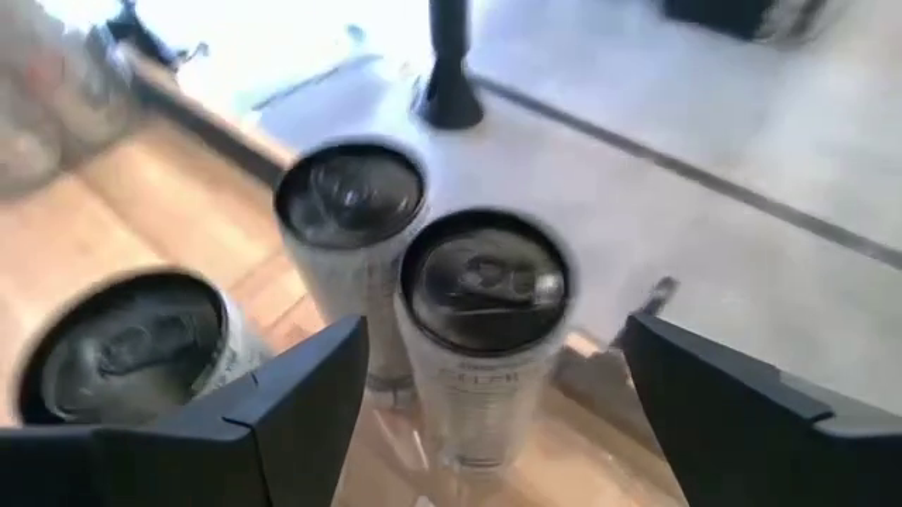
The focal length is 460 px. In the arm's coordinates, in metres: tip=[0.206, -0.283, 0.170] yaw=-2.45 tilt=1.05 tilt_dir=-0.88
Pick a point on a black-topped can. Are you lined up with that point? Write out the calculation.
Black-topped can: at (151, 342)
Going straight down, the gripper lands at: (482, 499)
Gap right in the image ~ -0.099 m
Gap up in the image ~ 0.008 m
Image right, in the arm's axes = (cos(yaw), sin(yaw)) = (cos(-2.45), sin(-2.45)) = (-0.770, -0.638)
Image up, in the arm's axes = (-sin(yaw), cos(yaw)) = (0.638, -0.770)
Move = gap right * image right + gap up * image up = -0.099 * (-0.770, -0.638) + 0.008 * (0.638, -0.770) = (0.081, 0.057) m
Goal = tip + move = (0.206, -0.283) + (0.081, 0.057) = (0.287, -0.226) m
Distance to move = sqrt(0.081**2 + 0.057**2) = 0.099 m
Lined up (within 0.02 m)? 0.099 >= 0.02, so no
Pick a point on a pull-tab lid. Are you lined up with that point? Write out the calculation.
Pull-tab lid: at (348, 195)
Going straight down, the gripper lands at: (482, 499)
Gap right in the image ~ -0.050 m
Gap up in the image ~ 0.065 m
Image right, in the arm's axes = (cos(yaw), sin(yaw)) = (cos(-2.45), sin(-2.45)) = (-0.770, -0.638)
Image up, in the arm's axes = (-sin(yaw), cos(yaw)) = (0.638, -0.770)
Move = gap right * image right + gap up * image up = -0.050 * (-0.770, -0.638) + 0.065 * (0.638, -0.770) = (0.080, -0.018) m
Goal = tip + move = (0.206, -0.283) + (0.080, -0.018) = (0.286, -0.301) m
Distance to move = sqrt(0.080**2 + (-0.018)**2) = 0.082 m
Lined up (within 0.02 m)? 0.082 >= 0.02, so no
